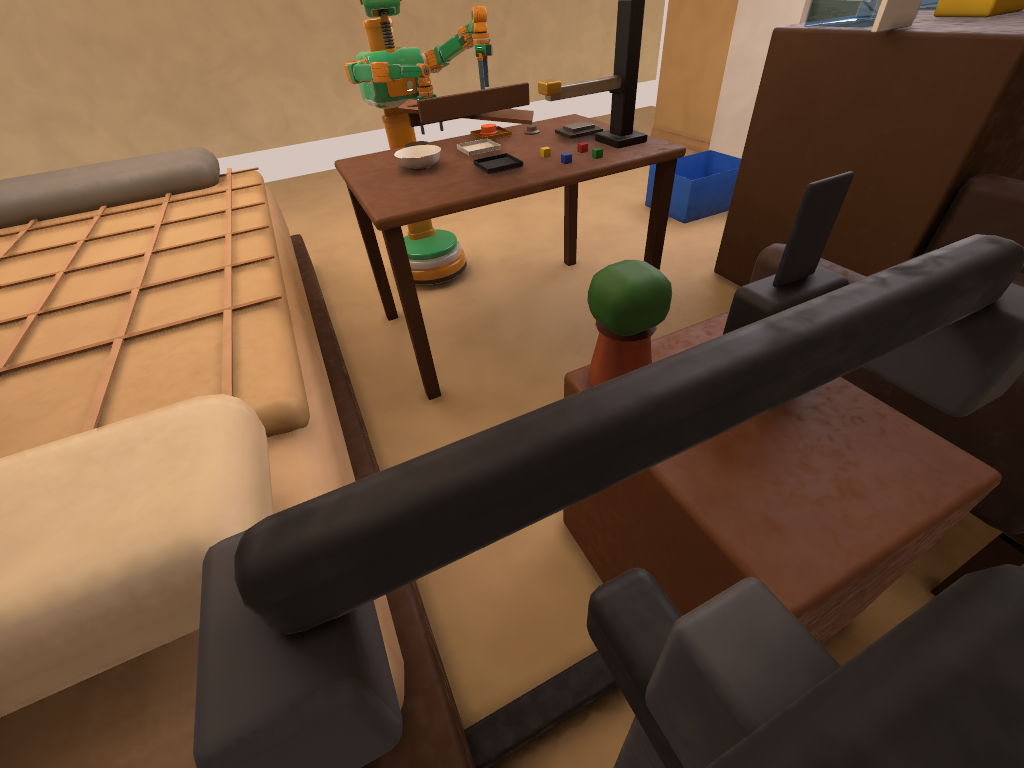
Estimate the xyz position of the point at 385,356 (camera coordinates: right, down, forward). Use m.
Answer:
(-0.603, -0.131, 2.151)

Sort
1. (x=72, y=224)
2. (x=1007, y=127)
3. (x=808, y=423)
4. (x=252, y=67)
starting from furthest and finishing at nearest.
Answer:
(x=252, y=67), (x=72, y=224), (x=1007, y=127), (x=808, y=423)

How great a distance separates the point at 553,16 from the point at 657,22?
176.2cm

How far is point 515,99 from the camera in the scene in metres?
1.41

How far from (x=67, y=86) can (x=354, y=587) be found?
22.418 feet

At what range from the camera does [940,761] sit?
0.20 meters

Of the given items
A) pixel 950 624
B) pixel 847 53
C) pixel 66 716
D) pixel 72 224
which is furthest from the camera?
pixel 72 224

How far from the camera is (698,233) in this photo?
290.2 cm

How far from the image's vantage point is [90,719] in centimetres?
59.2

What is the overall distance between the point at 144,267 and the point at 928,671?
1968 millimetres

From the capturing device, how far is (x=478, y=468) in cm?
19.0

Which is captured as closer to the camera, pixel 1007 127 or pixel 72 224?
pixel 1007 127

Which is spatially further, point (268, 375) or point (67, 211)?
point (67, 211)

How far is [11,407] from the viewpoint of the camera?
1000 mm

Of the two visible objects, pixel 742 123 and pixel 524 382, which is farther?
pixel 742 123

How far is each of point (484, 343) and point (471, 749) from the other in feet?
5.09

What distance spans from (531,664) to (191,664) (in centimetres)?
77.3

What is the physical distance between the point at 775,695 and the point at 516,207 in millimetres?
3552

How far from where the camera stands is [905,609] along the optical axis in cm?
116.8

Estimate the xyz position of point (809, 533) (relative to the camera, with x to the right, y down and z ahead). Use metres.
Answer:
(0.456, 0.229, 0.691)

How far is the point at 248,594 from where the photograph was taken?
0.533 feet

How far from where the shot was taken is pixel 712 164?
330.9cm

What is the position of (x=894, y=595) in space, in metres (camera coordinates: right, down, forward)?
(1.013, 0.560, 1.195)
